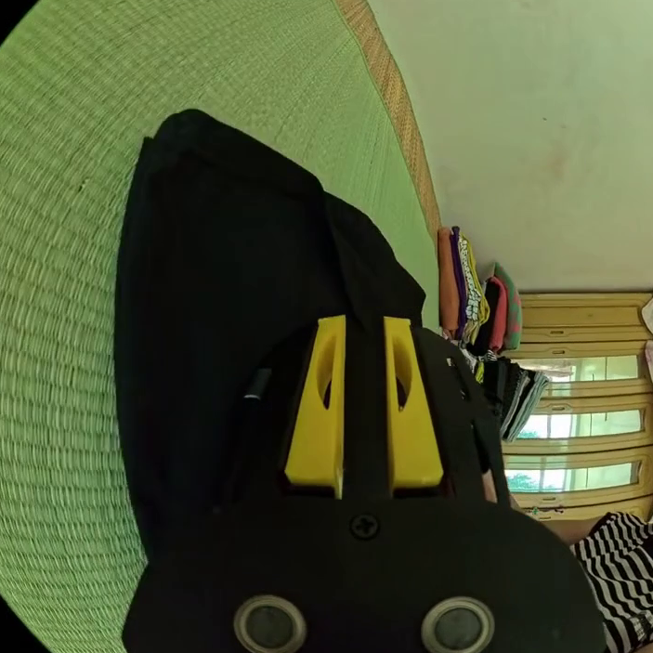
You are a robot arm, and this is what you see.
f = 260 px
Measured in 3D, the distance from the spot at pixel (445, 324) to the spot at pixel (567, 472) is 162 centimetres.
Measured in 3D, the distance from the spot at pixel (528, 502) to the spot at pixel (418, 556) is 220 centimetres.
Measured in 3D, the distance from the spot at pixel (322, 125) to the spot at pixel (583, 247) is 170 centimetres.
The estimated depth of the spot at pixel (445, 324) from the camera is 99 centimetres.
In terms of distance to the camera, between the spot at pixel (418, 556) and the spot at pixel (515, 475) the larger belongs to the spot at pixel (515, 475).
